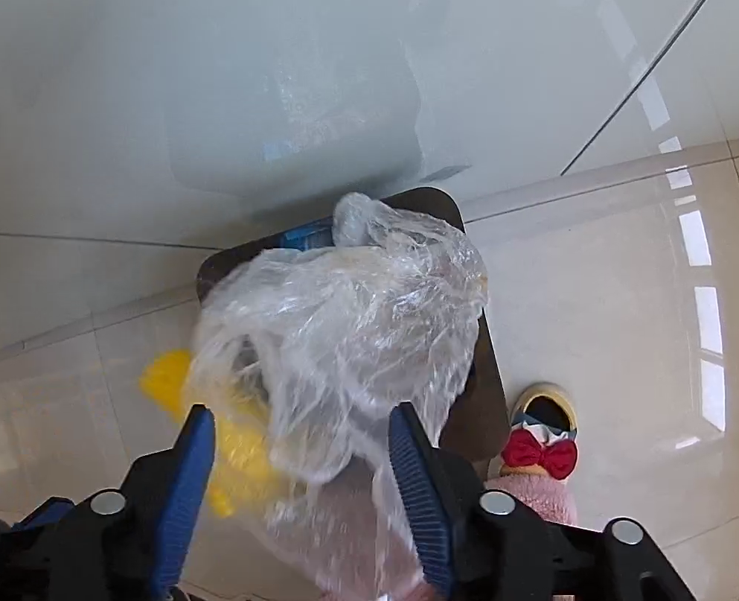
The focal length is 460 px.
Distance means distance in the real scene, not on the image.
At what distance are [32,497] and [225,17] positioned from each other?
4.066 ft

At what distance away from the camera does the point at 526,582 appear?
5.9 cm

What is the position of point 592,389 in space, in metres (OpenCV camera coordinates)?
(0.320, 0.122, 0.589)

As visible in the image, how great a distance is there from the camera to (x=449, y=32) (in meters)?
0.147

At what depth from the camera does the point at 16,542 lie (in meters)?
0.061

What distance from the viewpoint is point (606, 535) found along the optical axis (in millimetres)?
69

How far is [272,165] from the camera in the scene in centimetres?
24.9

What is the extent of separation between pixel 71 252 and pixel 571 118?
378 mm

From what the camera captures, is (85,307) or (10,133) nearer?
(10,133)

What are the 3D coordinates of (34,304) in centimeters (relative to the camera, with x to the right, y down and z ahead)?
(-38.8, 0.4, 43.2)

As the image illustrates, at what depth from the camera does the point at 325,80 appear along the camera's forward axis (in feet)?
0.536

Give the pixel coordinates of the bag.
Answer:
(342, 337)

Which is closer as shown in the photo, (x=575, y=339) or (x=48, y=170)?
(x=48, y=170)

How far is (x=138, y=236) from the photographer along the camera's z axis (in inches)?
12.11

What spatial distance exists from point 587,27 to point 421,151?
15.5 centimetres

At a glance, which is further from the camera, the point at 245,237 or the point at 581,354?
the point at 581,354

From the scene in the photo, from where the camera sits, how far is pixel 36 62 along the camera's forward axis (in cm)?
8.8

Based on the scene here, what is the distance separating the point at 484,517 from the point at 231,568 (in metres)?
0.860
